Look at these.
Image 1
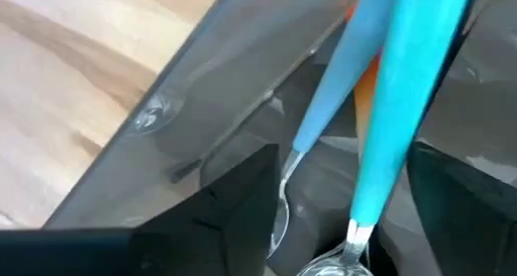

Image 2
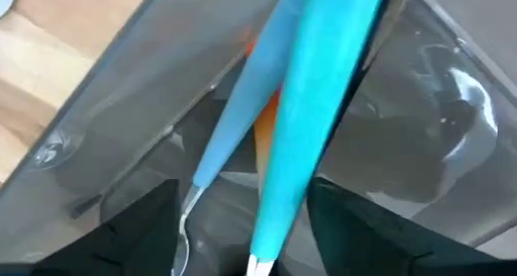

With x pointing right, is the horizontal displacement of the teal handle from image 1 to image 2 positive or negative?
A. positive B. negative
B.
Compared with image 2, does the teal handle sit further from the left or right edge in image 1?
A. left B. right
A.
